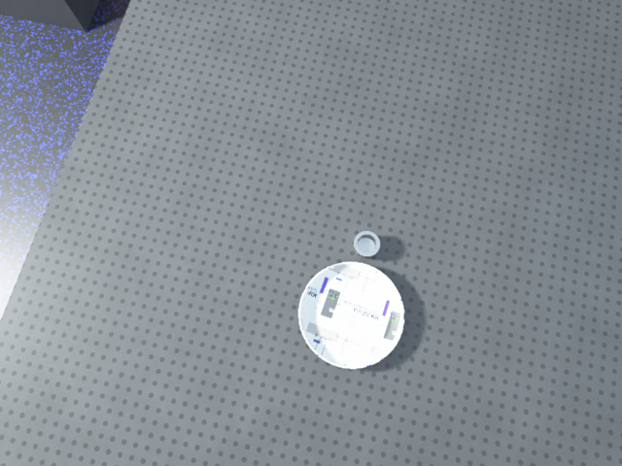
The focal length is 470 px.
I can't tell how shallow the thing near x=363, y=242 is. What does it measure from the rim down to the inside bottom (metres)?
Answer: 0.014 m.
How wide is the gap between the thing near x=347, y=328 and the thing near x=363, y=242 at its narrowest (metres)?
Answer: 0.010 m.
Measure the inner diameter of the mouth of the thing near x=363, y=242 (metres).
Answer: 0.026 m.
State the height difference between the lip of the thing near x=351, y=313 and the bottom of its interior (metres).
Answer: 0.011 m.
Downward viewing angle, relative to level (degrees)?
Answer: 74 deg.
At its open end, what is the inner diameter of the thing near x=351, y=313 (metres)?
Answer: 0.134 m.
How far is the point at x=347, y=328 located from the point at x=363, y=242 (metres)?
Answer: 0.120 m.
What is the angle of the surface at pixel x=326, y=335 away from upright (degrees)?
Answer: 90 deg.
